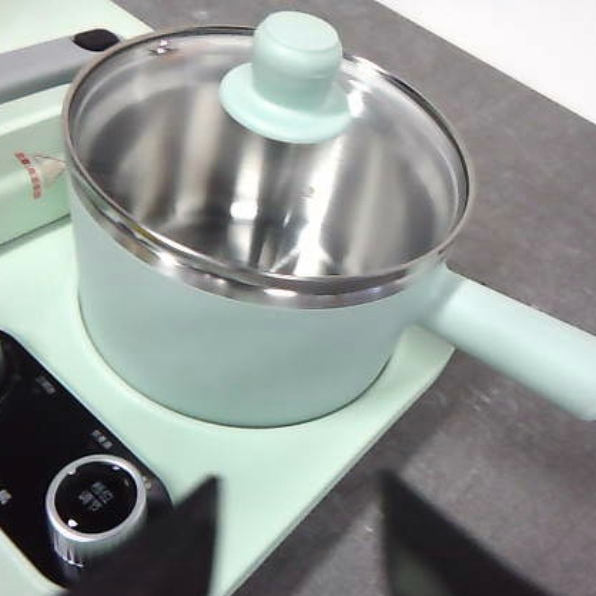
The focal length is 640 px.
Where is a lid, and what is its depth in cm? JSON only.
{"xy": [208, 184], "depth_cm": 26.5}
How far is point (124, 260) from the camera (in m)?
0.218
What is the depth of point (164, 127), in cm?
26.2
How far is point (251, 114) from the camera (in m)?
0.232
